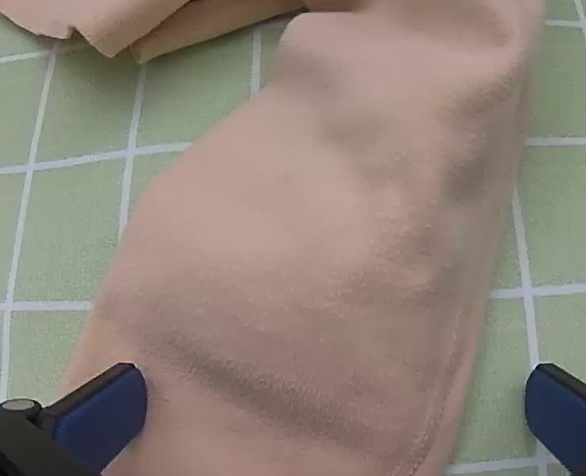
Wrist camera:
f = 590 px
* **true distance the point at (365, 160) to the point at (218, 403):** 7 cm
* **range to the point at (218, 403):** 15 cm
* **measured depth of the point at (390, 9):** 15 cm
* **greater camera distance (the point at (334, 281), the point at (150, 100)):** the point at (150, 100)
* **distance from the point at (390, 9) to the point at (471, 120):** 4 cm
